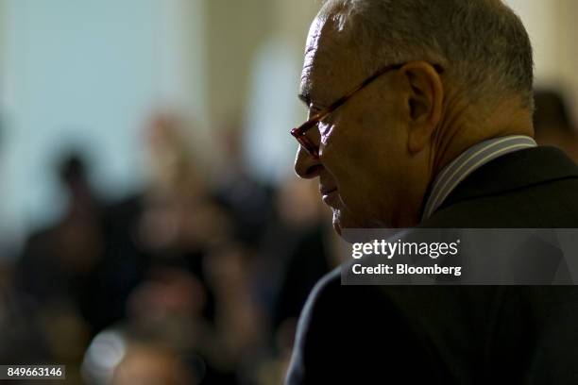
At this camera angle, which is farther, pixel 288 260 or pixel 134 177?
pixel 134 177

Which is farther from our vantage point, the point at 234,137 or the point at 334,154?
the point at 234,137

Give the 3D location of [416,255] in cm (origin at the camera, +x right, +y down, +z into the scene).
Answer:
(18, 9, 272)

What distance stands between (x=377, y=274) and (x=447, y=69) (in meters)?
0.47

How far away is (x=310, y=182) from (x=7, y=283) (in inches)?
80.5

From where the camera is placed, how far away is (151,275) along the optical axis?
9136 millimetres

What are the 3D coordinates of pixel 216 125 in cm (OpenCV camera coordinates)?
(-61, -57, 1579)

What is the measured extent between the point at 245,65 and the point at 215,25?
20.3 inches

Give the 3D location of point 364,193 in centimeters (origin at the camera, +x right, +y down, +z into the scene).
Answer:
(13, 0, 318)

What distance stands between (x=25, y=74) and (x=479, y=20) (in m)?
13.8

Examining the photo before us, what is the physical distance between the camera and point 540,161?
293 cm

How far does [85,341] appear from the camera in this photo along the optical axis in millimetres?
8832

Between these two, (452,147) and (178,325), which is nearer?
(452,147)

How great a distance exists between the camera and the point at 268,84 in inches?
527

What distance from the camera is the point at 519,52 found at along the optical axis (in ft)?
10.1

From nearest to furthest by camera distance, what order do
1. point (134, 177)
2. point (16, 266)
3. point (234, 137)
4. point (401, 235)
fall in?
point (401, 235), point (16, 266), point (234, 137), point (134, 177)

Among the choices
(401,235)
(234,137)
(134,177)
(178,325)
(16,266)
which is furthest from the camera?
(134,177)

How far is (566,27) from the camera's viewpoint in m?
11.7

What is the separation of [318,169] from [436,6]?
0.52 metres

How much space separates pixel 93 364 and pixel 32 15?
393 inches

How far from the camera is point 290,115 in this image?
12.7 meters

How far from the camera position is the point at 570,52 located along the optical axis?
11629mm

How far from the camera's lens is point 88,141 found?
15.7 m
